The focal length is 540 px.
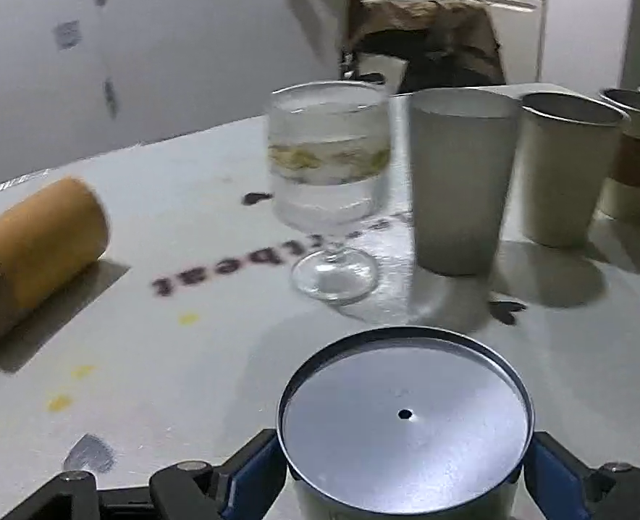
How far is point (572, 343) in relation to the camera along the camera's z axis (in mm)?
284

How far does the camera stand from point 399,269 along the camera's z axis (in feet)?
1.19

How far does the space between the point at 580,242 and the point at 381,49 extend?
3.549ft

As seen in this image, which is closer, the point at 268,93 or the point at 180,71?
the point at 180,71

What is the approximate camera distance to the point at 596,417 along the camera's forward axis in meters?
0.23

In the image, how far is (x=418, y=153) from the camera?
318 millimetres

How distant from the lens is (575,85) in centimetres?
184.4

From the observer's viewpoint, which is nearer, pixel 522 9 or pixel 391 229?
pixel 391 229

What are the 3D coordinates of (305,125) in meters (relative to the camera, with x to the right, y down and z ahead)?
(-0.009, -0.070, 0.279)

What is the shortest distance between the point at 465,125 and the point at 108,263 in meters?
0.28

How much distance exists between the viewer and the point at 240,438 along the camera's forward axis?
245mm

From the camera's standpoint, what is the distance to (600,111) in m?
0.36

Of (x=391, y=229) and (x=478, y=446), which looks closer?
(x=478, y=446)

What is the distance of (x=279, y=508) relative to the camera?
0.21m

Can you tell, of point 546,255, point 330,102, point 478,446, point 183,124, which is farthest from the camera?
point 183,124

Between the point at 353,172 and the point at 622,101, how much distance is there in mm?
281

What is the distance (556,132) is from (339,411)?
10.64 inches

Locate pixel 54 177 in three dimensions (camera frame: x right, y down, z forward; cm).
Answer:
(-31.2, -10.1, 57.5)

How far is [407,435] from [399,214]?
1.051 feet

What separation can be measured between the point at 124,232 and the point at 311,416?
1.144ft

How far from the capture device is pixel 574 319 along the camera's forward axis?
301 millimetres

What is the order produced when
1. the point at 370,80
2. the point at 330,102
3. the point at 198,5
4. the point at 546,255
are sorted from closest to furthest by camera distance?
the point at 330,102 < the point at 546,255 < the point at 198,5 < the point at 370,80

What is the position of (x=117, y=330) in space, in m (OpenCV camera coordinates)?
(-0.129, 0.042, 0.324)
